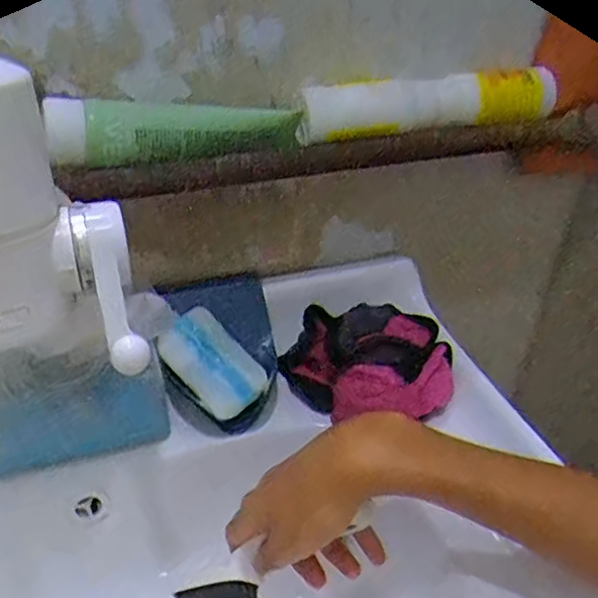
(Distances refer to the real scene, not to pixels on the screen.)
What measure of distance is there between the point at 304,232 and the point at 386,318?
10.3cm

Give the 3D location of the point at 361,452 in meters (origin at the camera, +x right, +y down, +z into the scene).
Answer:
(0.035, 0.087, 0.351)

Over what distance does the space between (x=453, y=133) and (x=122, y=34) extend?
0.243 m

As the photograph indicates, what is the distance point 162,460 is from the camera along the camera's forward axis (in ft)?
1.506

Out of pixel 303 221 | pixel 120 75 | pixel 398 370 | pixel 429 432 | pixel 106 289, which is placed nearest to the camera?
pixel 106 289

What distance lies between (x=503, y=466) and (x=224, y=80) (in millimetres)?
308

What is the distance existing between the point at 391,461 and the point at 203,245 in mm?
236

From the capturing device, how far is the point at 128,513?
45.6cm

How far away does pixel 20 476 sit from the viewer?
1.407 feet

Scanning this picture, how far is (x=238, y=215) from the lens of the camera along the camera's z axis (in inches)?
19.41

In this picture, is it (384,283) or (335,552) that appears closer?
(335,552)

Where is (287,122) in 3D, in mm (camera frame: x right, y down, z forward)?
(-8, -127, 445)

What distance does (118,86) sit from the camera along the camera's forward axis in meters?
0.411

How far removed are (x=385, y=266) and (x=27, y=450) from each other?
1.039ft

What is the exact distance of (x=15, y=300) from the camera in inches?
11.42

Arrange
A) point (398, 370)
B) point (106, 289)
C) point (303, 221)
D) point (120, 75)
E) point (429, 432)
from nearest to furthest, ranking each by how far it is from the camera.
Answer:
point (106, 289) → point (429, 432) → point (120, 75) → point (398, 370) → point (303, 221)

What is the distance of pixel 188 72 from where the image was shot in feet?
1.381

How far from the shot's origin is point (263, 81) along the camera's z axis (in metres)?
0.437

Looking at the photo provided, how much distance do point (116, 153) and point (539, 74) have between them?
0.313m

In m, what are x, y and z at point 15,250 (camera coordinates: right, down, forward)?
(-0.128, -0.022, 0.281)

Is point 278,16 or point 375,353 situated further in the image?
point 375,353

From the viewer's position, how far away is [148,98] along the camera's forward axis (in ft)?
1.380

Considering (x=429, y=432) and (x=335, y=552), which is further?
(x=335, y=552)
